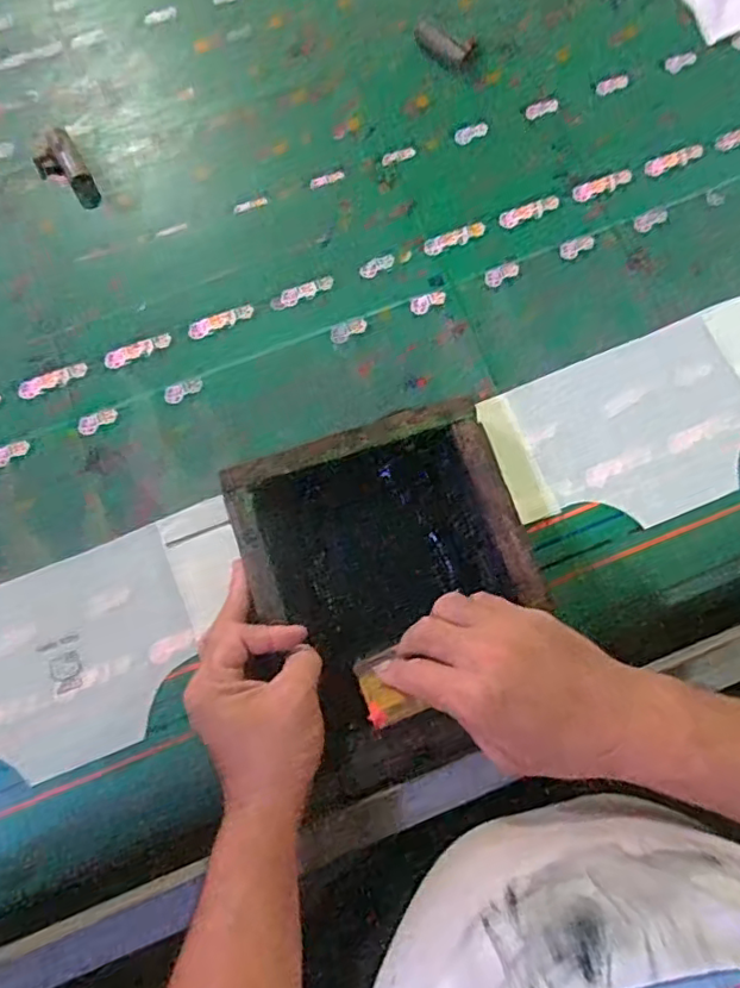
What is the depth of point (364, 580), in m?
0.493
